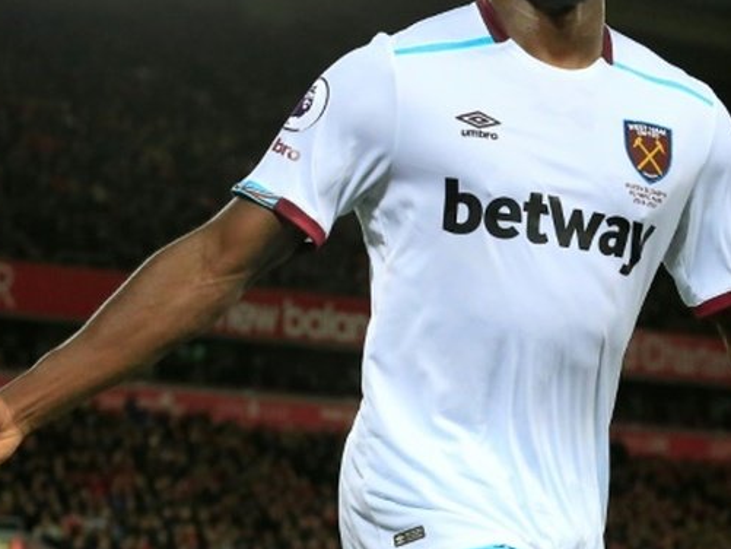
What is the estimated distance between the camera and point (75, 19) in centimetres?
3743

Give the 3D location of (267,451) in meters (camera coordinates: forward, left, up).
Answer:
(29.82, 1.26, -2.29)

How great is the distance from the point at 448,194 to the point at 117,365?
0.71 metres

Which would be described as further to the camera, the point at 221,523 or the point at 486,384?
the point at 221,523

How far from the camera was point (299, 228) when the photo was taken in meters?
4.37

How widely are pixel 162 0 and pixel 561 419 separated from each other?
33.1 meters

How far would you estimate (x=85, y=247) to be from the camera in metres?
31.9

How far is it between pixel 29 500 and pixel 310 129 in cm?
2199

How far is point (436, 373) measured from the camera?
441 centimetres

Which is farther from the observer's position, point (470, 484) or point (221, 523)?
point (221, 523)

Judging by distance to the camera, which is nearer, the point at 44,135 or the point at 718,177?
the point at 718,177

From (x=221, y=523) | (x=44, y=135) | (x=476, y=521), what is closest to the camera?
(x=476, y=521)

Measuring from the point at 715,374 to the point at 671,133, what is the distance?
32.2 metres

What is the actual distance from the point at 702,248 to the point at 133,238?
28017mm

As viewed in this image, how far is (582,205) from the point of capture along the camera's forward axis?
445 cm

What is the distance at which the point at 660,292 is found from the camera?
36847 millimetres

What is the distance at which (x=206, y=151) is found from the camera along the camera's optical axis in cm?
3518

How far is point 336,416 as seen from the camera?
33.0 meters

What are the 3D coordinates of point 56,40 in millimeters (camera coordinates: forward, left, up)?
(36953, 4970, 3768)

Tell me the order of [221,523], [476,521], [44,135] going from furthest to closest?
[44,135]
[221,523]
[476,521]

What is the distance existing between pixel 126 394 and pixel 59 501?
547cm

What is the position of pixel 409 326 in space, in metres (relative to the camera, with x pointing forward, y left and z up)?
(4.44, -0.08, -0.10)

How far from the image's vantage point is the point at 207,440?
95.9ft
